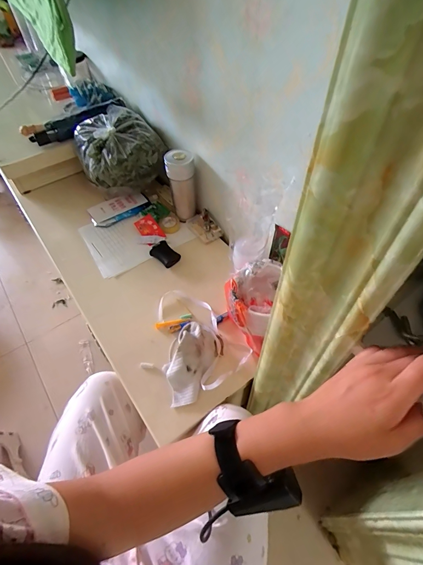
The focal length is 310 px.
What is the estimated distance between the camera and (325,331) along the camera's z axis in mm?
331

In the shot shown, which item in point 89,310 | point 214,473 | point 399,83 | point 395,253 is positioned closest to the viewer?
point 399,83

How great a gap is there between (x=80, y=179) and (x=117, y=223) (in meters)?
0.31

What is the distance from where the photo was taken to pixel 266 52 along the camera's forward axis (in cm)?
47.6

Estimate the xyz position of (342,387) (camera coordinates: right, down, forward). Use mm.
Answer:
(117, 94, 278)

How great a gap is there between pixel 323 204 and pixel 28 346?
3.452 feet

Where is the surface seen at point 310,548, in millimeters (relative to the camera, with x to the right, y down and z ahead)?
(231, 618, 721)

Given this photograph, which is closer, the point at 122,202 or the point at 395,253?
the point at 395,253

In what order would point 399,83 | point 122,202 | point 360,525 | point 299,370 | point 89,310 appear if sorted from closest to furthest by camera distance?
point 399,83 → point 299,370 → point 360,525 → point 89,310 → point 122,202

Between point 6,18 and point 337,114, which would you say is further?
point 6,18

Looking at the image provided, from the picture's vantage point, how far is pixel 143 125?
0.83m

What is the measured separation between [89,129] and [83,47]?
25.3 cm

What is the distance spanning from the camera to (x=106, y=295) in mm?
763

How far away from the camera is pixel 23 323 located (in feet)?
3.42

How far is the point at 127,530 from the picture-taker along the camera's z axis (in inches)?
10.81

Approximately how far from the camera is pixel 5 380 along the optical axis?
940 mm

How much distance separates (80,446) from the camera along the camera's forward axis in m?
0.55

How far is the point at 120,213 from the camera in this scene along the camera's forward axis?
886 mm

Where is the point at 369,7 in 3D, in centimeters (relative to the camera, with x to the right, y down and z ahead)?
(7.6, -13.3, 15.1)

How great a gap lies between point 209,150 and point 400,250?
1.927 feet

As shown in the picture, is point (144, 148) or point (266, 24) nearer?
point (266, 24)

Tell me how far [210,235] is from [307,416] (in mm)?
615

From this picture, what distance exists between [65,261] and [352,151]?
783mm
